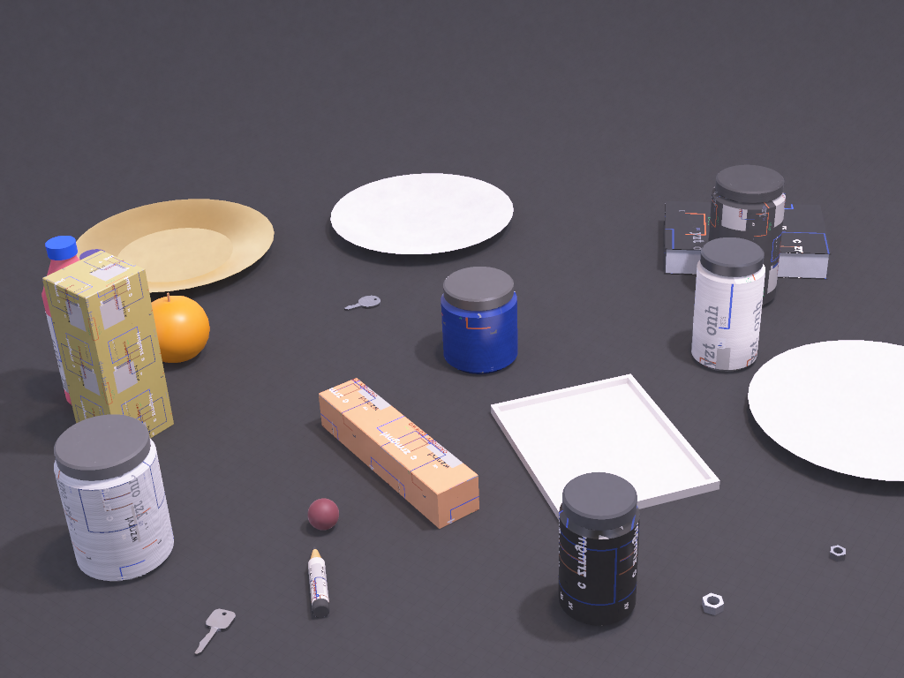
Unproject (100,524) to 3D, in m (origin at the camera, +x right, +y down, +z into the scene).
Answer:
(-0.302, 0.160, 1.114)

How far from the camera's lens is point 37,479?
1289 millimetres

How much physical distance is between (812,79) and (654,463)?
1.101 metres

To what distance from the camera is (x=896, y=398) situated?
4.401 ft

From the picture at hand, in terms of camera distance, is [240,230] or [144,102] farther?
[144,102]

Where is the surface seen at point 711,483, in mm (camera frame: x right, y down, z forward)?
(245, 136, 1226)

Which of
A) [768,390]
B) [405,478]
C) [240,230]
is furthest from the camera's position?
[240,230]

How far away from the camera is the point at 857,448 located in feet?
4.175

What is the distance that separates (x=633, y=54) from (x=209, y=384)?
1.164 meters

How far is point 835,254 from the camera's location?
1.619 meters

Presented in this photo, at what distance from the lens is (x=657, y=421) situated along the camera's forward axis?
132.5cm

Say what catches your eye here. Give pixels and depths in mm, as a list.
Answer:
- key [365,303]: 1555 mm
- ball [323,514]: 1187 mm

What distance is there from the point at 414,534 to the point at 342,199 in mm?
691

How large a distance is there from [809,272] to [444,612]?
708 mm

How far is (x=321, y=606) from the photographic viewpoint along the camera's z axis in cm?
109.9

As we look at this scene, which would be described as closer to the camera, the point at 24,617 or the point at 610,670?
the point at 610,670

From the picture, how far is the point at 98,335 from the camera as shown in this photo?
48.95 inches

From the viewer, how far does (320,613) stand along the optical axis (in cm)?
110.3
